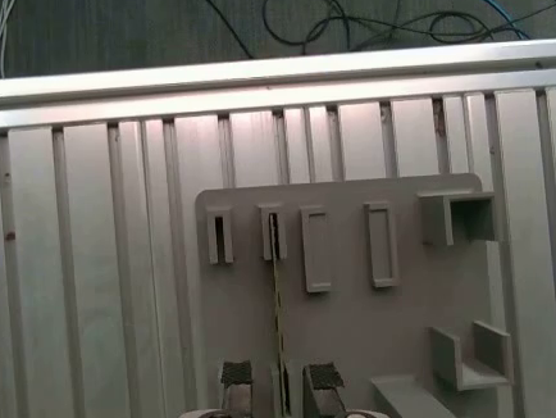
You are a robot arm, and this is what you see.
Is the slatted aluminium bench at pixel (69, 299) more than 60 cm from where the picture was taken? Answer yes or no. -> No
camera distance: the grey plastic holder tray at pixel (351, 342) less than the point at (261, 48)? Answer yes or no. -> Yes
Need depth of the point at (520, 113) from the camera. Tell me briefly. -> The depth is 39 cm.
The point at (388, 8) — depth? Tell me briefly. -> 124 cm.
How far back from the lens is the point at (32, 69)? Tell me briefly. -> Somewhere near 115 cm.
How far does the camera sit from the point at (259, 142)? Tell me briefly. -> The camera is 37 cm from the point at (259, 142).
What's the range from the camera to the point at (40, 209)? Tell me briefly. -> About 35 cm.
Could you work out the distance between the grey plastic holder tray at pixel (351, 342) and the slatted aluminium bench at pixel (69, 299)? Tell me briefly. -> That's roughly 20 cm.
